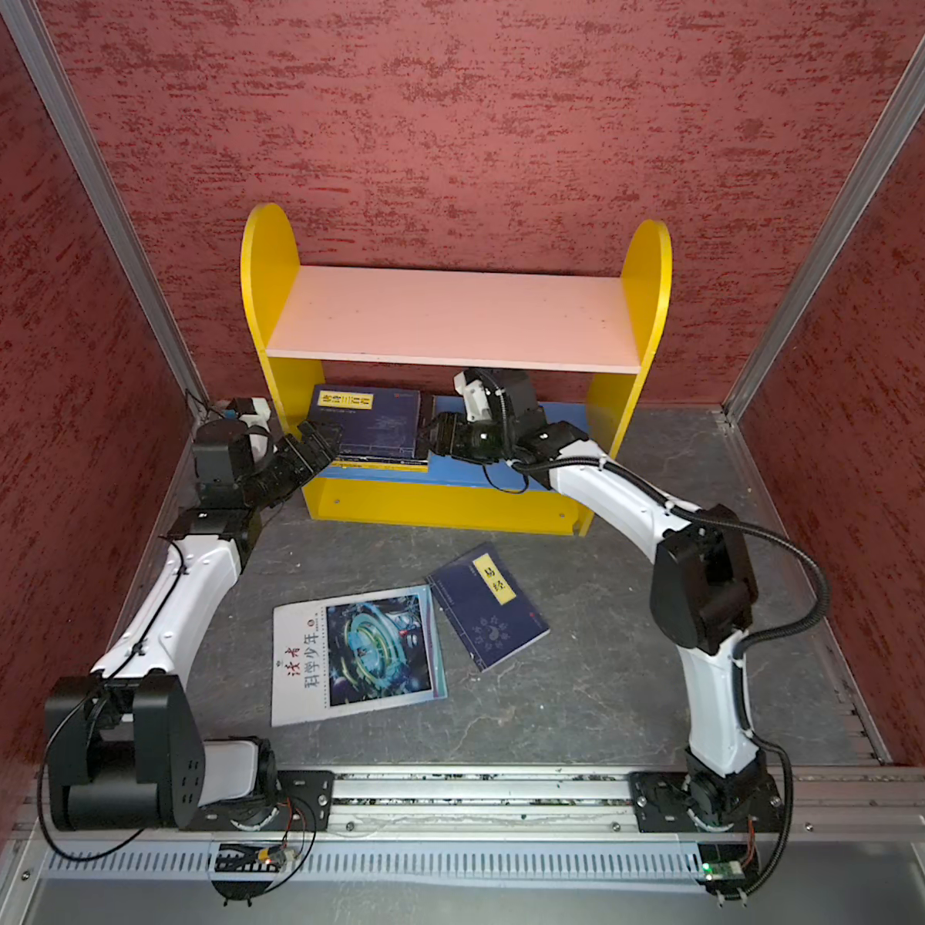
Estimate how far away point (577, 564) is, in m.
1.011
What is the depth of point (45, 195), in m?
0.800
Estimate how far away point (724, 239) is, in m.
0.985
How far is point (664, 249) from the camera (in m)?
0.666
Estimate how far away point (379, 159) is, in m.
0.869
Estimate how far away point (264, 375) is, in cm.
77.6
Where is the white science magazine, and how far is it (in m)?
(348, 654), 0.880 m
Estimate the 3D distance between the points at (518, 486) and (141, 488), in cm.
71.7
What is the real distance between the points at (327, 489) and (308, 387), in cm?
21.3
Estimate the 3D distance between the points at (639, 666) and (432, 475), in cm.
44.8
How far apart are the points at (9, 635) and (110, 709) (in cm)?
39.8
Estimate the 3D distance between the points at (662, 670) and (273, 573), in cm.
66.5
